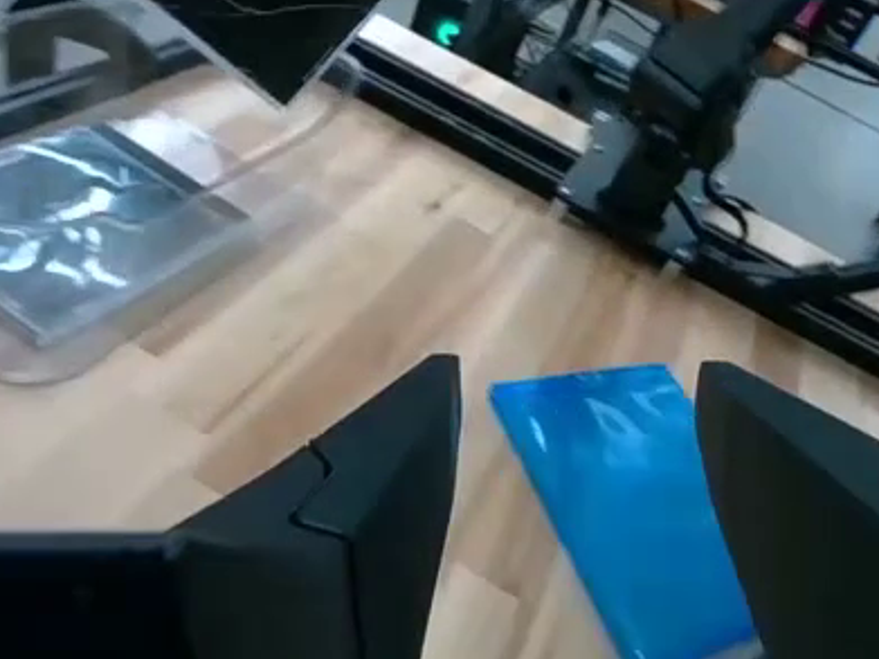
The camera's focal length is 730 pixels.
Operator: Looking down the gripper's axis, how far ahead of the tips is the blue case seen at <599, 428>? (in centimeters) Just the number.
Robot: 28.4
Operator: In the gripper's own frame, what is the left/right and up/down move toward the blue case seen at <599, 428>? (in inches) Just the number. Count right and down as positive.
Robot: (+1.3, +7.3)
